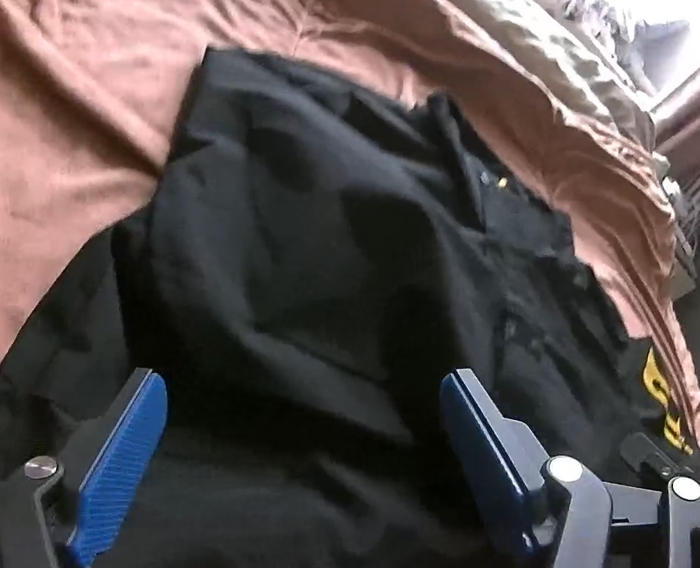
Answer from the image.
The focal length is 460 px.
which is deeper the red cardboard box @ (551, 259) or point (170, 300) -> Not in the image
